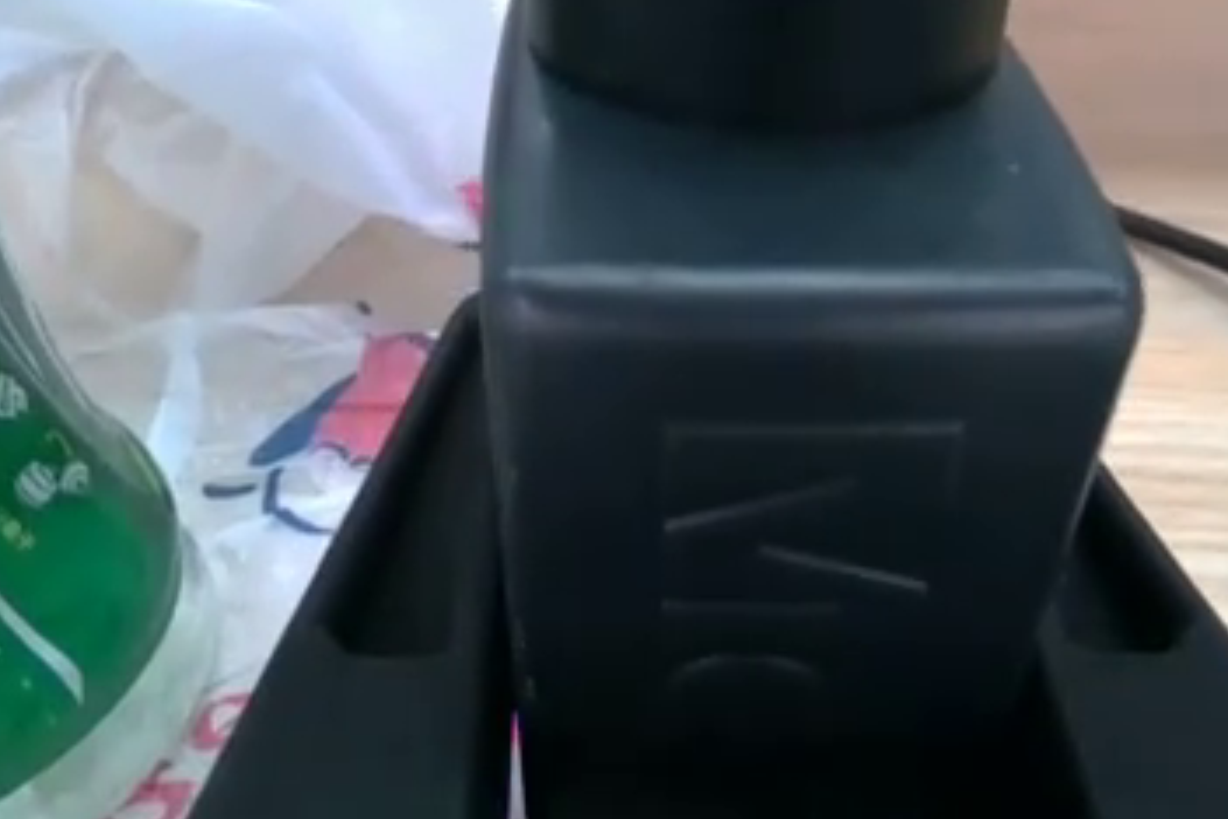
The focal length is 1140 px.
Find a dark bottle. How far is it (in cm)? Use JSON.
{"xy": [813, 288], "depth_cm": 6.1}
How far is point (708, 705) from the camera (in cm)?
8.0
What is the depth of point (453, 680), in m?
0.079
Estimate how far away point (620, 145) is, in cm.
7.0
